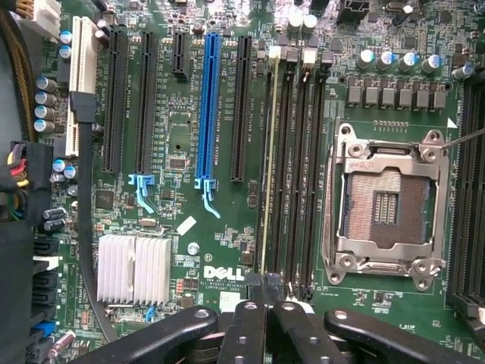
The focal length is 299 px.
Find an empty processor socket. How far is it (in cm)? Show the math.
Pixel: (387, 201)
Opposite edges: (381, 275), (390, 141)
Apparent size = √((390 − 381)² + (275 − 141)²) = 134 px
Physical size ≈ 8.4 cm
Distance from the camera = focal length × physical size / apparent size = 299 × 8.4 / 134 = 18.7 cm
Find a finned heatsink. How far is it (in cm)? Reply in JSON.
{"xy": [134, 267], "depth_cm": 19.1}
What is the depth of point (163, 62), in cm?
19.5
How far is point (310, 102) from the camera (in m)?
0.191
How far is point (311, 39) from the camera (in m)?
0.189
